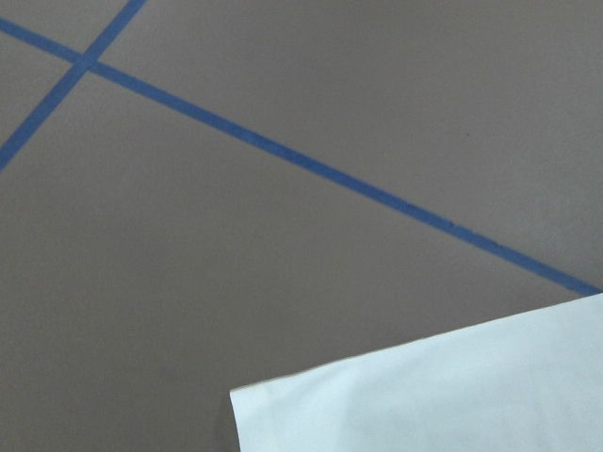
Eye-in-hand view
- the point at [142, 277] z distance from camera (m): 0.244
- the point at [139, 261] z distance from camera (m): 0.247
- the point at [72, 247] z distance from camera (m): 0.244
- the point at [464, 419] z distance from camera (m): 0.242
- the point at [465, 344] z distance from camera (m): 0.259
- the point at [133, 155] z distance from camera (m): 0.271
